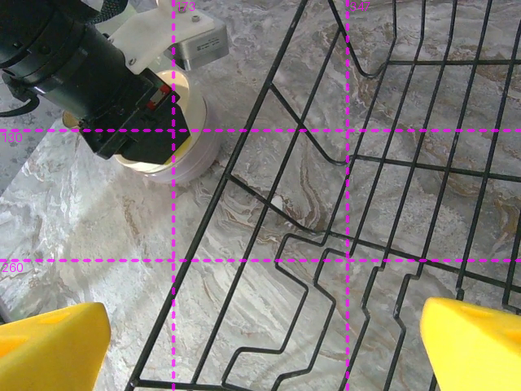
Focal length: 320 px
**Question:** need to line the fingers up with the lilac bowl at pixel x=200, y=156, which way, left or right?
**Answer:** left

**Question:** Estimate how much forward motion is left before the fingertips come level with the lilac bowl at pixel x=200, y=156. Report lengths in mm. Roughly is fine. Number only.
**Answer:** 255

